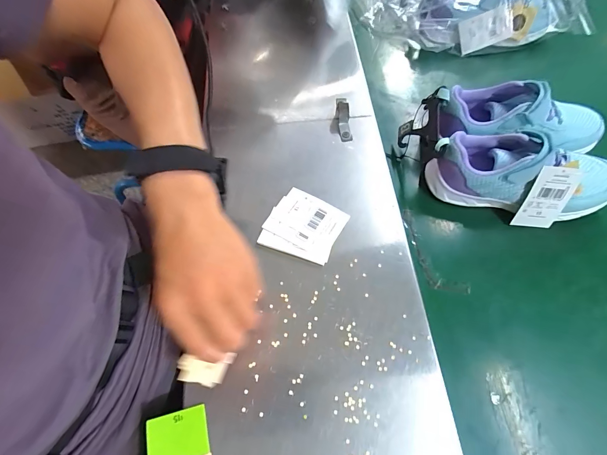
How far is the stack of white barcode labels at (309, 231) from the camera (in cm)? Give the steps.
Edges: (271, 211), (333, 244)
True span ~ 8.1 cm
Apparent span = sqrt((333 - 271)**2 + (244 - 211)**2) = 70 px
Focal length ~ 310 px
Distance from the camera = focal length * true span / apparent span = 310 * 8.1 / 70 = 35.9 cm
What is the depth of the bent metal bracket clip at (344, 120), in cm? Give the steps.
Edges: (340, 98), (345, 142)
True span ~ 6.0 cm
Apparent span = sqrt((345 - 340)**2 + (142 - 98)**2) = 44 px
Distance from the camera = focal length * true span / apparent span = 310 * 6.0 / 44 = 42.3 cm
